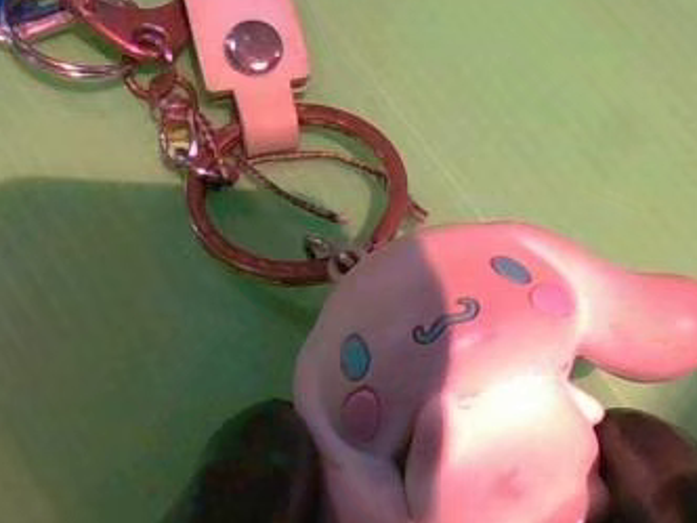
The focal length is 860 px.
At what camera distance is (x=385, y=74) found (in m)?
0.134

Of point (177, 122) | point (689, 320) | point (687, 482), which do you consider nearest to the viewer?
point (687, 482)

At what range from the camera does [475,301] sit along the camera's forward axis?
0.279 ft

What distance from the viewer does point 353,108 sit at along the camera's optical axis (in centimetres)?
13.1

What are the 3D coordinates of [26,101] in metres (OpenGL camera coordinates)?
(-0.045, 0.022, -0.125)

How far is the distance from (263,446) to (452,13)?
0.085 meters

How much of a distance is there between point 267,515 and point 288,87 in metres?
0.067

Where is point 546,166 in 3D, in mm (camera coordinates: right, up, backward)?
(30, 14, -131)

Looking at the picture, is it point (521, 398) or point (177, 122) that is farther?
point (177, 122)

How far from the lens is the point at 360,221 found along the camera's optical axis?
124mm

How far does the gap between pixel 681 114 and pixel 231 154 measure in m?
0.072

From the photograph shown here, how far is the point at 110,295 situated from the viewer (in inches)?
4.54

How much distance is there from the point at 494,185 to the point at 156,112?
0.164ft

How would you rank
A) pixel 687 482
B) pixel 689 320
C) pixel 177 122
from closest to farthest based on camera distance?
pixel 687 482, pixel 689 320, pixel 177 122

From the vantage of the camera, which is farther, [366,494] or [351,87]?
[351,87]

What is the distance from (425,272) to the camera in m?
0.089

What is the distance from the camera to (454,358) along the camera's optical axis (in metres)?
0.083

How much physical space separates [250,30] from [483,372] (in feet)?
0.213

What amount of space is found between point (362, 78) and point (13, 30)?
0.165 ft

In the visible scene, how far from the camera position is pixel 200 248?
0.394ft

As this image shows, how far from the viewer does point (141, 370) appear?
11.2 centimetres

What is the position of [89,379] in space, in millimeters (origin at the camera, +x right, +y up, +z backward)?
(-33, -15, -110)

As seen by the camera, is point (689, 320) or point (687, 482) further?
point (689, 320)
